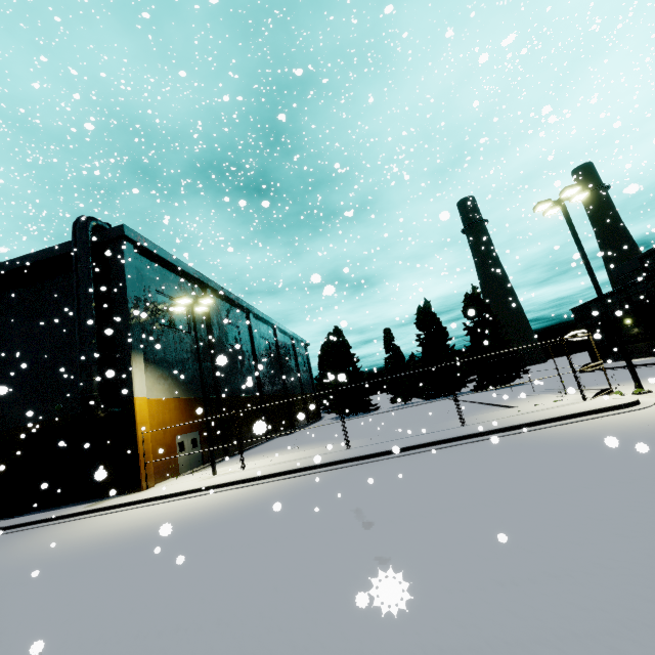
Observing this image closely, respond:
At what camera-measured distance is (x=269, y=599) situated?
4.93 m

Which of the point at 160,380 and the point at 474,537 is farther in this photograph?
the point at 160,380

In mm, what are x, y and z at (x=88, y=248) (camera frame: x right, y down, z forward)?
(-14240, -4726, 19516)

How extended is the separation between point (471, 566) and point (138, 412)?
18.8 metres

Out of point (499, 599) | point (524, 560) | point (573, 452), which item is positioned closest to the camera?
point (499, 599)

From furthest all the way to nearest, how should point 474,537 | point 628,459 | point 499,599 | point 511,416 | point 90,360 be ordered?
1. point 90,360
2. point 511,416
3. point 628,459
4. point 474,537
5. point 499,599

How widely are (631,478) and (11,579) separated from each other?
48.5 feet

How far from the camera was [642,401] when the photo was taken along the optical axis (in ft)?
42.7

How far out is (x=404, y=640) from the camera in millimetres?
3537

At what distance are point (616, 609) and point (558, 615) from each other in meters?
0.56

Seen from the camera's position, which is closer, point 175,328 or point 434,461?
point 434,461

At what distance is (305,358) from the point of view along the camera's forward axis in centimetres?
6744

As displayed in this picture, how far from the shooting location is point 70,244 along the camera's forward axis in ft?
68.2

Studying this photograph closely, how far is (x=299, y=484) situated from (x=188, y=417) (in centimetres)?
1470

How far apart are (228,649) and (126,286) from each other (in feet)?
67.1

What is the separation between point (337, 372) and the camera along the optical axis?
54625 millimetres

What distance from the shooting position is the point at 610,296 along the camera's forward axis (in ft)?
123

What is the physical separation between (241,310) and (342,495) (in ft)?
104

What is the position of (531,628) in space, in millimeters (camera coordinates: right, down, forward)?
(2069, 3054, 3318)

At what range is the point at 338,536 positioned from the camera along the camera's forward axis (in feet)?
21.8

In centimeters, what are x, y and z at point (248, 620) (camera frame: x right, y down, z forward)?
(-109, 405, 452)

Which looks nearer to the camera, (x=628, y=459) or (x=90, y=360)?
(x=628, y=459)

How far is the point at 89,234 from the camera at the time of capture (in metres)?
19.8
